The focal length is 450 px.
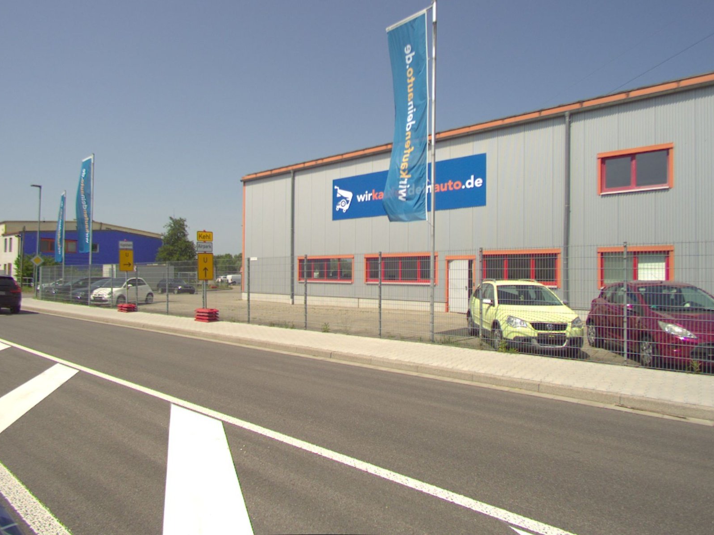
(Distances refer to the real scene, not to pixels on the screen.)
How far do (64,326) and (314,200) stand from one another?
1322 cm

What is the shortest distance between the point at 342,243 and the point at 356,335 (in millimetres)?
10724

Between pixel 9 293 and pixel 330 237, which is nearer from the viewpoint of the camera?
pixel 9 293

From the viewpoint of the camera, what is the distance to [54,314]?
1871 cm

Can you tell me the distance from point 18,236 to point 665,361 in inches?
2430

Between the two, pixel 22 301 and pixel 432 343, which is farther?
pixel 22 301

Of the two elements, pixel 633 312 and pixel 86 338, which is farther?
pixel 86 338

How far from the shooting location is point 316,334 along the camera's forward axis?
37.9ft

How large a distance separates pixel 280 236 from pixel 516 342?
59.5 feet

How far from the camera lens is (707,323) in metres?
7.51

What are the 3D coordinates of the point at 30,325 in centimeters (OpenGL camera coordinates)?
(-1093, -188, -1419)

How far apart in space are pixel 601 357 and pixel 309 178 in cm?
1760

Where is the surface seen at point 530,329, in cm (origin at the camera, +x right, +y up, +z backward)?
(337, -117, -897)

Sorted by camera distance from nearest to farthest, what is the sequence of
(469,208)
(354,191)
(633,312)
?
(633,312)
(469,208)
(354,191)

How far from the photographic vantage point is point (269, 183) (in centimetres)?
2589

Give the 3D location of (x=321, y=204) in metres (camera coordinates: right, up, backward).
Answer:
(-1.86, 3.21, -23.29)

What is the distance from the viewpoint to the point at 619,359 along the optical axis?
901 centimetres

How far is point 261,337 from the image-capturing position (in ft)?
36.2

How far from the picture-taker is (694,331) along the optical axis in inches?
294

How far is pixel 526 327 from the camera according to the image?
29.6 feet

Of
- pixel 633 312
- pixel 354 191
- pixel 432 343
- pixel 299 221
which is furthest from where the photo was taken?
pixel 299 221

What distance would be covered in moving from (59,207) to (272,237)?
768 inches

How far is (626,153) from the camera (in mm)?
15237
